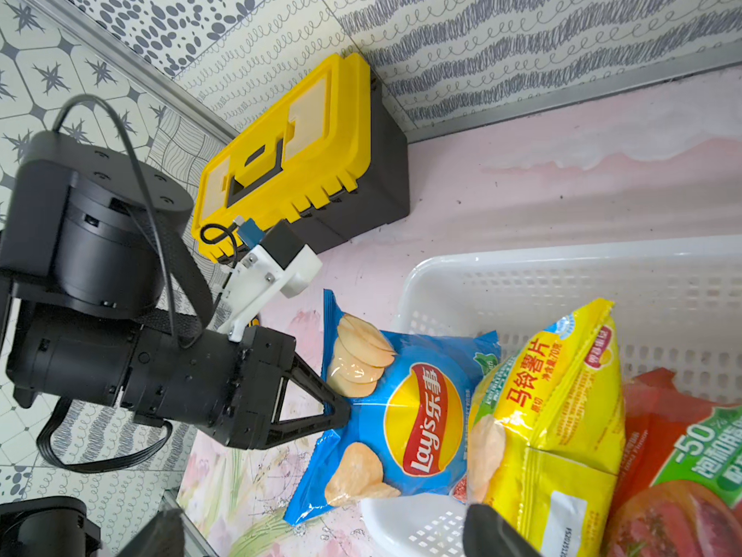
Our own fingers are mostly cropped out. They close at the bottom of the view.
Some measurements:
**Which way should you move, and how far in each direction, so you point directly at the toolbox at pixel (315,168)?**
left: 1 centimeter, then up: 4 centimeters

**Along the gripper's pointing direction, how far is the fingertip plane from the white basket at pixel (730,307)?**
18 centimeters

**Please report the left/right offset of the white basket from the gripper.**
right: 30 centimeters

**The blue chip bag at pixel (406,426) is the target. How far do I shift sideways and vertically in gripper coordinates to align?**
right: 6 centimeters, down: 10 centimeters

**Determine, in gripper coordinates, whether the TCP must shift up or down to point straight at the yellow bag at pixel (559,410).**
down

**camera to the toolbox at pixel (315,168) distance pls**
46 centimeters

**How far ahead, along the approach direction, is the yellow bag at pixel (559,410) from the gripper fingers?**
9 centimeters

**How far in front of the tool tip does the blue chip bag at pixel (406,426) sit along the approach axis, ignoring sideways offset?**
14 centimeters

